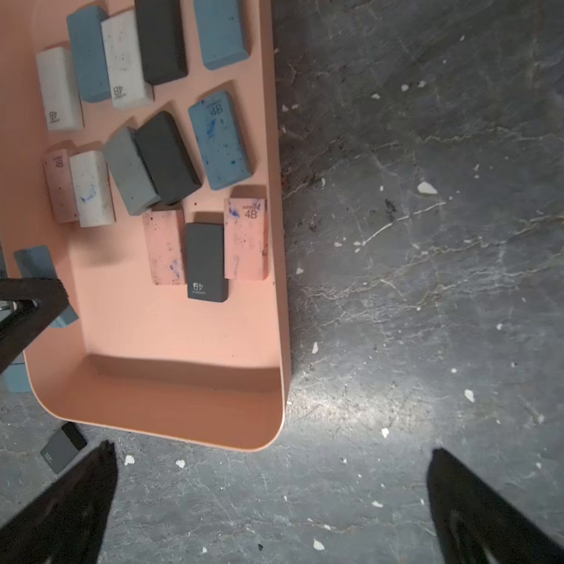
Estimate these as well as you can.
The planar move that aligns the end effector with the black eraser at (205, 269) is 45 millimetres to the left and 7 millimetres up.
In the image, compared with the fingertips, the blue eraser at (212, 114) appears higher.
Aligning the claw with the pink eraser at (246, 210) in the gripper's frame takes 19 millimetres to the left and 41 millimetres up.
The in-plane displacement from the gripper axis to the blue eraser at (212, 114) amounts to 38 millimetres to the left and 87 millimetres up.
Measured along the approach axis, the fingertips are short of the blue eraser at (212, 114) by 135 millimetres.
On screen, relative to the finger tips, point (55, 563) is lower.
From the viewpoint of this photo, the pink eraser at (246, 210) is 181 millimetres away.
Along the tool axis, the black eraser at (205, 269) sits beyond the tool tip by 116 millimetres.
